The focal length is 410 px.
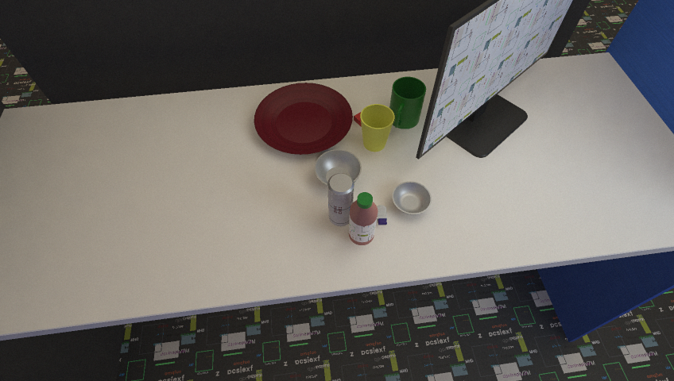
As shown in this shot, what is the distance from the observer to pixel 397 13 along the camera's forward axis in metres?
1.268

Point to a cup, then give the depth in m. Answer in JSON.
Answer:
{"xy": [376, 120], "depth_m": 1.020}

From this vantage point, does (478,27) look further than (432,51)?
No

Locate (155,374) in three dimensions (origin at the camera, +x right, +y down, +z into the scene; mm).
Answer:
(-686, 695, 1554)

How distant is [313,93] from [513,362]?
49.92 inches

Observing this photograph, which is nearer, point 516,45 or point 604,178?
point 516,45

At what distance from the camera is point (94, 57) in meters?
1.250

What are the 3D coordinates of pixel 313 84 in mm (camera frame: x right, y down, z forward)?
(-65, -292, 1132)

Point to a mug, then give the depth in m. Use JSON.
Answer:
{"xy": [405, 105], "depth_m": 1.004}

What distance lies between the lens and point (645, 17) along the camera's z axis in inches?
43.40

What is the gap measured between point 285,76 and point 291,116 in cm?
37.4

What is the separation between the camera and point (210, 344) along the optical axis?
63.57 inches

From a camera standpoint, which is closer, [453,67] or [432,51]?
[453,67]

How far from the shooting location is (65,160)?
1.015 metres

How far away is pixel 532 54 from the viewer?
103.4 centimetres

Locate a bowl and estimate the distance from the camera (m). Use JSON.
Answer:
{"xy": [337, 164], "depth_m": 0.997}

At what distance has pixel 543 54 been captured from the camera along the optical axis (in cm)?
110.6

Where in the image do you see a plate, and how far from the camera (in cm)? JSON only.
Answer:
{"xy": [303, 118], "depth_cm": 108.7}

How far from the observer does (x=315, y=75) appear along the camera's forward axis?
4.669ft

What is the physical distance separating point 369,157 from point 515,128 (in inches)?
15.28

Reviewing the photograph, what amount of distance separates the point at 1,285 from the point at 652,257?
5.294ft
